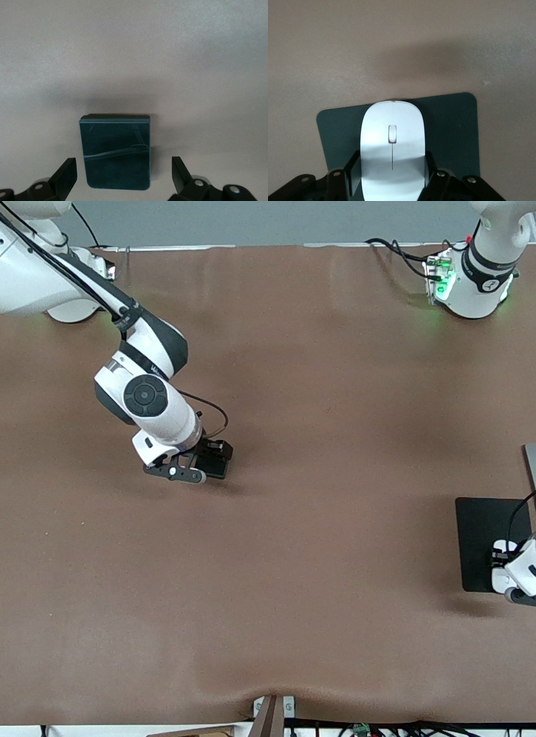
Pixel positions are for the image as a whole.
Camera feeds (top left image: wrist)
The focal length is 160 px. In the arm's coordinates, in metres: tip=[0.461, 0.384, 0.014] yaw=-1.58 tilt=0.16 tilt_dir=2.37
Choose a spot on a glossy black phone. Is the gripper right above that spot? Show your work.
Glossy black phone: at (115, 150)
Going straight down, the gripper lands at: (124, 160)
Gap right in the image ≈ -0.007 m
Gap up in the image ≈ 0.014 m
Image right, in the arm's axes = (cos(yaw), sin(yaw)) = (cos(-1.58), sin(-1.58)) = (-0.009, -1.000)
Image up, in the arm's axes = (-sin(yaw), cos(yaw)) = (1.000, -0.009)
Move = gap right × image right + gap up × image up = -0.007 × (-0.009, -1.000) + 0.014 × (1.000, -0.009) = (0.014, 0.007) m
New position = tip + move = (0.461, 0.384) + (0.014, 0.007) = (0.475, 0.391) m
Distance to move = √(0.014² + 0.007²) = 0.016 m
Lined up (within 0.02 m)? 0.016 < 0.02, so yes
